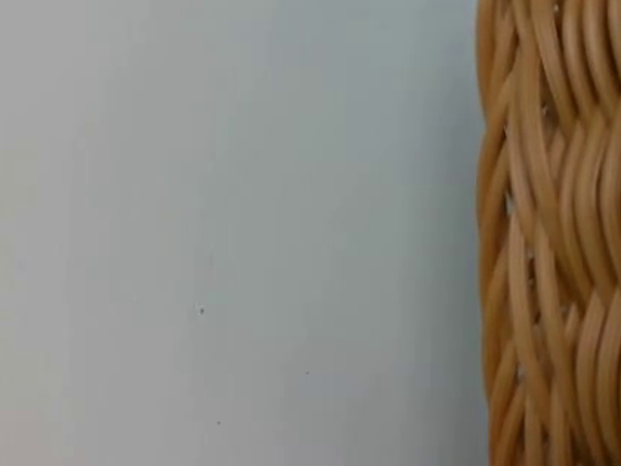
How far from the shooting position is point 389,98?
0.997ft

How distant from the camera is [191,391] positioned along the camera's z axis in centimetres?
25.1

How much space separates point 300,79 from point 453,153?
6.6 cm

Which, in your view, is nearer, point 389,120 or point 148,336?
point 148,336

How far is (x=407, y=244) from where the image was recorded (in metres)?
0.301

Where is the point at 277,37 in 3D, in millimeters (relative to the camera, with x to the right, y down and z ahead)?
(-10, -60, 281)

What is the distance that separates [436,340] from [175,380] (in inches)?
3.83

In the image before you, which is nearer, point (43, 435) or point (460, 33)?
point (43, 435)

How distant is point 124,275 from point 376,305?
0.281 feet

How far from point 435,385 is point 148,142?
0.125 meters

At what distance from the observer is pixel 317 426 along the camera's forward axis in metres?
0.274

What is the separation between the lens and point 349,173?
29.1cm

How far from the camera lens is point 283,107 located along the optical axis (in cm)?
27.9

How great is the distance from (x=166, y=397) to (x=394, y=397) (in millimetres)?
80

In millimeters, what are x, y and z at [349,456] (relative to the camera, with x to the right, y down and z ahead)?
(12, 69, 279)

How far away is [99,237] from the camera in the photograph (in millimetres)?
241

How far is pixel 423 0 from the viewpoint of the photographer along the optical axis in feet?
1.043

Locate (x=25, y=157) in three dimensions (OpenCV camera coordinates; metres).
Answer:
(-0.072, -0.019, 0.233)

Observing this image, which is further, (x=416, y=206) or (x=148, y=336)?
(x=416, y=206)

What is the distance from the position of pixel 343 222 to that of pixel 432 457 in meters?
0.084

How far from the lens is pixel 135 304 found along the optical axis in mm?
245
